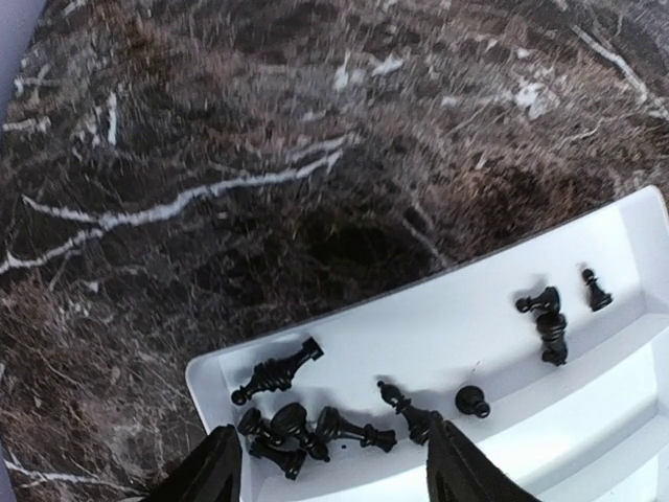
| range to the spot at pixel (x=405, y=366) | 17 centimeters |
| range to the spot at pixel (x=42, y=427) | 18 centimeters |
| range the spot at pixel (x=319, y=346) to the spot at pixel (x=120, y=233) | 13 centimeters |
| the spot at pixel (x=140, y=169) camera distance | 19 centimeters |
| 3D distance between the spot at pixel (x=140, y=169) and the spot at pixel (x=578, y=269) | 26 centimeters |
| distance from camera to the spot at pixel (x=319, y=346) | 17 centimeters |
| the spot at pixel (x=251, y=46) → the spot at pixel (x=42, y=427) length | 30 centimeters |
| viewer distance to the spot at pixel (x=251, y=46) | 19 centimeters |
